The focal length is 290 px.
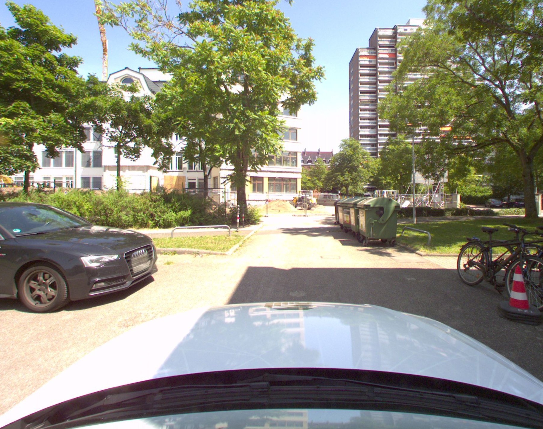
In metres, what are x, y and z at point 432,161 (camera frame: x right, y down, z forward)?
(9.84, -3.21, 17.07)

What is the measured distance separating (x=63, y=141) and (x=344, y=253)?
12930 mm

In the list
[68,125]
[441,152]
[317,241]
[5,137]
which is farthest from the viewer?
[441,152]

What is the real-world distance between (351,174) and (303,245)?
158ft

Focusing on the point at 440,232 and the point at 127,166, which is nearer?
the point at 440,232

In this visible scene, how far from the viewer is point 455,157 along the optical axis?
66.4 ft

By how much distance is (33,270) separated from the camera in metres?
3.91

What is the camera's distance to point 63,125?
43.4 feet

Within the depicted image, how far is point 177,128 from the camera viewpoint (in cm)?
1479

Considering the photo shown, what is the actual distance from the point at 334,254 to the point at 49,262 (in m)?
5.60

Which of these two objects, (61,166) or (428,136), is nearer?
(428,136)

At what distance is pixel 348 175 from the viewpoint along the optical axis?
53.0 meters

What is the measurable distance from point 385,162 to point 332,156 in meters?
40.0

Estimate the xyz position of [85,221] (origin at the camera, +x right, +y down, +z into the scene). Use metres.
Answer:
(-3.40, 0.12, 5.50)

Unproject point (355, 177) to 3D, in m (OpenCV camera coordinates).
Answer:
(15.79, -6.94, 53.05)

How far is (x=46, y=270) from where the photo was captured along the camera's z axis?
3.92 metres

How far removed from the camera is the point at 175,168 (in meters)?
47.2

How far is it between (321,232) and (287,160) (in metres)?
39.3

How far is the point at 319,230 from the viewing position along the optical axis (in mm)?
13159

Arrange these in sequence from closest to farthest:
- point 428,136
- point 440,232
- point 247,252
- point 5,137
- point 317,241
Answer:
point 247,252 < point 317,241 < point 440,232 < point 5,137 < point 428,136

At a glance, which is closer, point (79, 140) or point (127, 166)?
point (79, 140)

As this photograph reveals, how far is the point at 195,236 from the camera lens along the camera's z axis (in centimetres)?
1038

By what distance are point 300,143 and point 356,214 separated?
3788 cm
